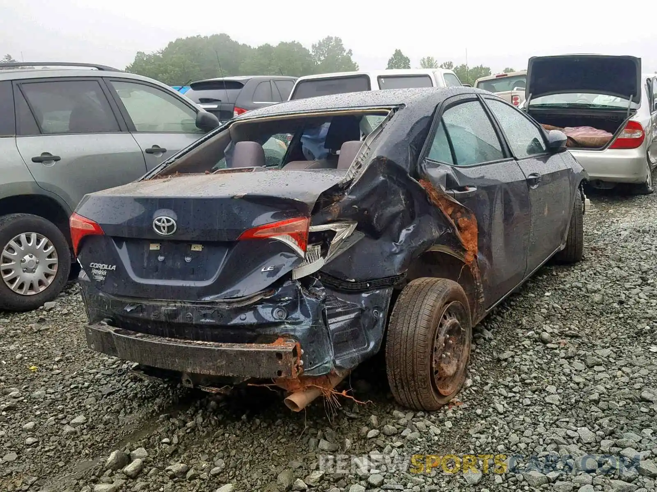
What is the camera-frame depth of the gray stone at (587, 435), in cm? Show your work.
Edges: (579, 435), (595, 435)
Actual size across the line of sight ≈ 7.2 cm
Size in pixels = 595 − 579 = 16 px
Focal length ≈ 610 px
Depth = focal length × actual size / size in pixels = 610 × 7.2 / 16 = 274.5 cm
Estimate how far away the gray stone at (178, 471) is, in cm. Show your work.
Edges: (166, 474), (188, 466)
Actual size across the line of sight ≈ 9.7 cm
Size in pixels = √((188 − 166)² + (474 − 466)²) = 23 px
Depth = focal length × actual size / size in pixels = 610 × 9.7 / 23 = 257.3 cm
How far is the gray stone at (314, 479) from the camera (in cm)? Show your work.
Edges: (305, 478), (323, 478)
Actual size across the line of sight ≈ 7.4 cm
Size in pixels = 323 − 305 = 18 px
Depth = focal length × actual size / size in pixels = 610 × 7.4 / 18 = 250.8 cm
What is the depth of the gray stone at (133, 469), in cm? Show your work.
Edges: (125, 475), (143, 460)
Actual size across the line of sight ≈ 9.6 cm
Size in pixels = √((143 − 125)² + (475 − 460)²) = 23 px
Depth = focal length × actual size / size in pixels = 610 × 9.6 / 23 = 254.6 cm
